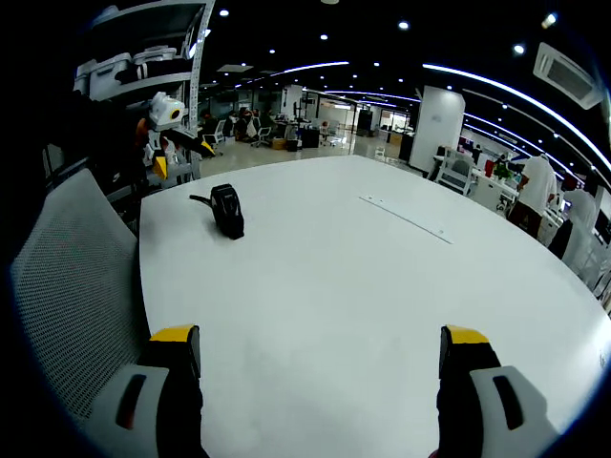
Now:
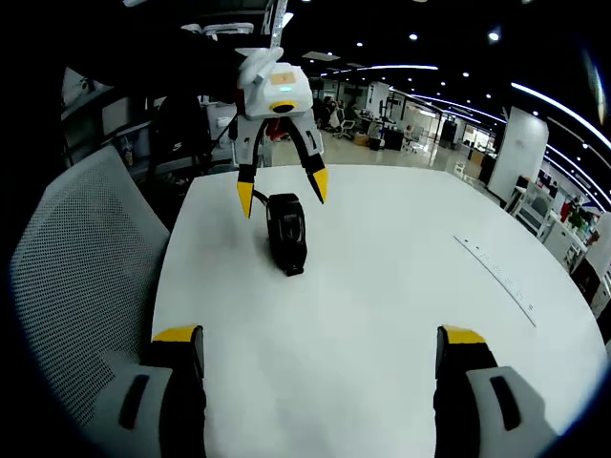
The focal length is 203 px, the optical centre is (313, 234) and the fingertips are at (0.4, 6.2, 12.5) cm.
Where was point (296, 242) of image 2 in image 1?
[235, 214]
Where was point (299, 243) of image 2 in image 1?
[237, 215]
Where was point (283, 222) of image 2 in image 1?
[224, 200]
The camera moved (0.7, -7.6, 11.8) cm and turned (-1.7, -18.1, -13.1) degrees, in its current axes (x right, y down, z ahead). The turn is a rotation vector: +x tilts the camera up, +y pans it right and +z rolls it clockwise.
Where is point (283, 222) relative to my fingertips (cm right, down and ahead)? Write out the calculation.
In image 1: (224, 200)
Lens distortion: too large to triangulate
Depth by eye ≈ 25.1 cm
Right of the camera = (x - centre x) · depth / focal length = (283 - 313) · 25.1 / 203 = -3.7 cm
Down from the camera = (y - centre y) · depth / focal length = (222 - 234) · 25.1 / 203 = -1.5 cm
Offset = (right, down, depth) - fingertips = (-3.7, -1.5, 25.1) - (0.4, 6.2, 12.5) = (-4.1, -7.7, 12.6) cm
Would closing now pinch that exact spot? no
